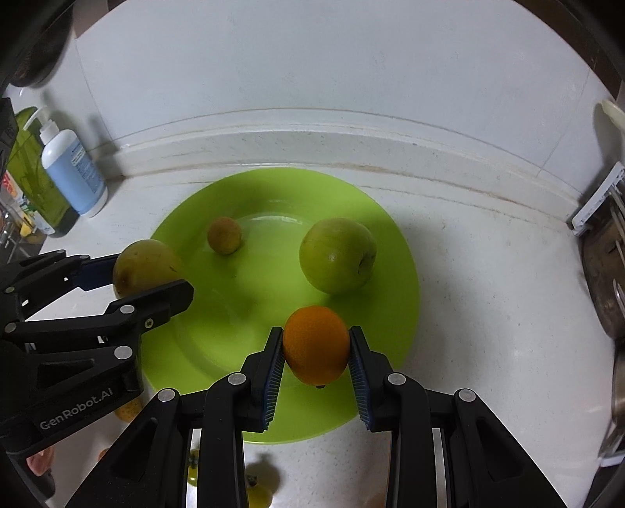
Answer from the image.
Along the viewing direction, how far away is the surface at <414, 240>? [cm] About 20 cm
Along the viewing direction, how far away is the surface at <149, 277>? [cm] About 11 cm
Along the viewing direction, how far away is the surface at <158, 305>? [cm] About 10 cm
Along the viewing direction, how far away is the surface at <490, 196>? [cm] About 24 cm
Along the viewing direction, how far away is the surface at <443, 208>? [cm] About 22 cm
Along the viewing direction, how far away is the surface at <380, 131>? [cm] About 21 cm
